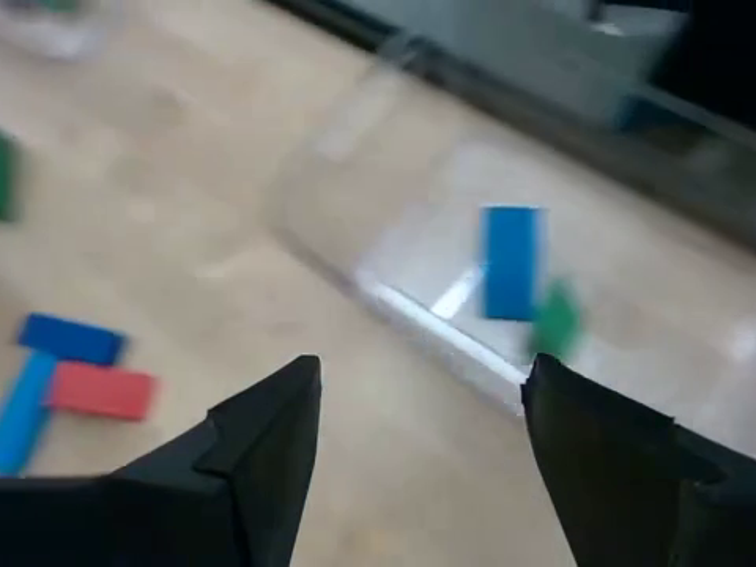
1. If a wipe transition reveals the image starting from the right edge, is the gripper revealed after or before the small green block at (556, 320)?
after
2. From the camera's view, to which side is the blue bar at (511, 262) displaced from the gripper, right or left?
right
3. Taking max over x of the image's centre point and the small green block at (556, 320), which would be picked, the centre or the object?
the object
